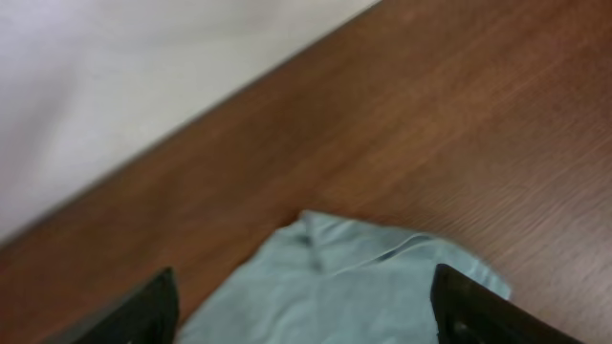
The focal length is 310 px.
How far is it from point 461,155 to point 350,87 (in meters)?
0.111

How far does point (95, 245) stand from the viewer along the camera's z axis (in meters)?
0.254

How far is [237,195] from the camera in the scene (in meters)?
0.259

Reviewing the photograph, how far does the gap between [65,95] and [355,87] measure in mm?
212

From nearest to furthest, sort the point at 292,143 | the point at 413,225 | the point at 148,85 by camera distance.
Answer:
the point at 148,85, the point at 413,225, the point at 292,143

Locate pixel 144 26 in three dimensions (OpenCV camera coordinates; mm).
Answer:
(-93, -85, 177)

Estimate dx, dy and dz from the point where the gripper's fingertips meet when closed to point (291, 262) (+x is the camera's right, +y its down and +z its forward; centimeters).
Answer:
(-1.1, 3.6, 14.8)

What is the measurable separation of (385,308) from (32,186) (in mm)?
276

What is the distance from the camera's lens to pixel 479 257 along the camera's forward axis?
23.7 cm

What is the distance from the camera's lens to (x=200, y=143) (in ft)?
0.892

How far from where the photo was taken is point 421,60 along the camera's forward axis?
281mm

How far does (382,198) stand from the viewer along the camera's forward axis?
0.827 ft

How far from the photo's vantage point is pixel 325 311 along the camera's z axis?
233mm

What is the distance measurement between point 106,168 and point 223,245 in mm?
120

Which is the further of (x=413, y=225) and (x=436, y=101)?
(x=436, y=101)

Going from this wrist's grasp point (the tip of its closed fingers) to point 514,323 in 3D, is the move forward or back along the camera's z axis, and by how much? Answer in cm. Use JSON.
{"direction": "back", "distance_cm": 3.5}

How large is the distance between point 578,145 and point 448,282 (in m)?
0.256

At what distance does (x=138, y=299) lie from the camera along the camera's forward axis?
0.074 metres

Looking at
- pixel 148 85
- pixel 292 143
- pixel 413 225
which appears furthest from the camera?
pixel 292 143

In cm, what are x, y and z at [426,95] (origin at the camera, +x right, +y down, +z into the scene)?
(10.5, -6.8, 27.3)

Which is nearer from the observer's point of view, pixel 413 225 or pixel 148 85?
pixel 148 85

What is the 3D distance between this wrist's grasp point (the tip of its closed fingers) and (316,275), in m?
0.152

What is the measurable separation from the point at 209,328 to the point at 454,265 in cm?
19.1

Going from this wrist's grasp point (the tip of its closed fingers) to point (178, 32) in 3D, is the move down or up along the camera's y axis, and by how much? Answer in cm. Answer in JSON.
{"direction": "up", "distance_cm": 12.2}

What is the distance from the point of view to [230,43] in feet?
0.756

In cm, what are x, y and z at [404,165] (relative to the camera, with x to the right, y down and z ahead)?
(8.1, -0.6, 25.8)
